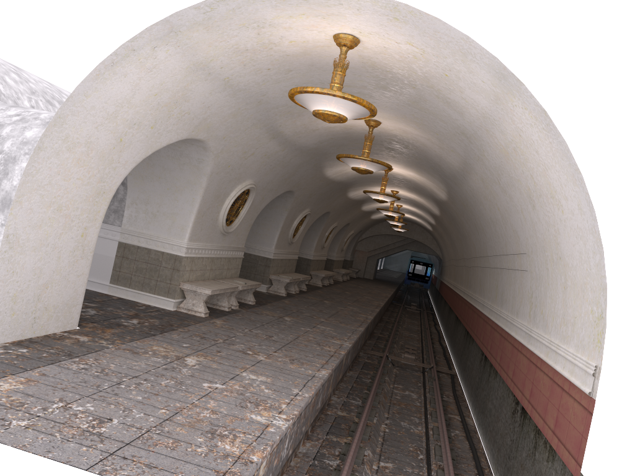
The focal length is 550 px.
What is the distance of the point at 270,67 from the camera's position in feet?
23.0

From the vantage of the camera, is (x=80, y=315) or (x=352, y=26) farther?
(x=80, y=315)

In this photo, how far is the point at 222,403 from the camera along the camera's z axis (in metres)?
5.35

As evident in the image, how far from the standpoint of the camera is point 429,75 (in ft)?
20.7

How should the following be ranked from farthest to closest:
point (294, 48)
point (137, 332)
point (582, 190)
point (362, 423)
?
point (362, 423), point (137, 332), point (294, 48), point (582, 190)

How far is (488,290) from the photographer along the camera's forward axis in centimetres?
1159

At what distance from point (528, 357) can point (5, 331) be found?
610 cm

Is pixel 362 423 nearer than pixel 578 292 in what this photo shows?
No

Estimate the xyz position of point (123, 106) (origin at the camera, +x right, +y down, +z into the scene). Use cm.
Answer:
(-217, -147, 616)

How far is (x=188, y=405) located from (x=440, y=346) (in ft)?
51.8

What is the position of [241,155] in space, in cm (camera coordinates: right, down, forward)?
(-135, -146, 978)

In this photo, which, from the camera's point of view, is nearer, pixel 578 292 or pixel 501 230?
pixel 578 292

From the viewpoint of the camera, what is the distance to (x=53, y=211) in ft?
19.9

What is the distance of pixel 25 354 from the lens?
219 inches

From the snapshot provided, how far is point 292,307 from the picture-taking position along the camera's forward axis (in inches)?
532

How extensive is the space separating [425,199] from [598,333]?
13618mm

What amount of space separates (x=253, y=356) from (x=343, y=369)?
2366 millimetres

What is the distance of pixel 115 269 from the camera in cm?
993

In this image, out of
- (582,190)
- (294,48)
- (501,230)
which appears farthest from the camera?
(501,230)

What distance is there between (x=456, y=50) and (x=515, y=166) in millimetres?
1891

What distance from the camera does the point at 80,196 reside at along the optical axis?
6426 mm

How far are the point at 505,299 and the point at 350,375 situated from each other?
4.25 m

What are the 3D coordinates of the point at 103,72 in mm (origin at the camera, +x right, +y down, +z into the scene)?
(-2130, -1648, 5483)
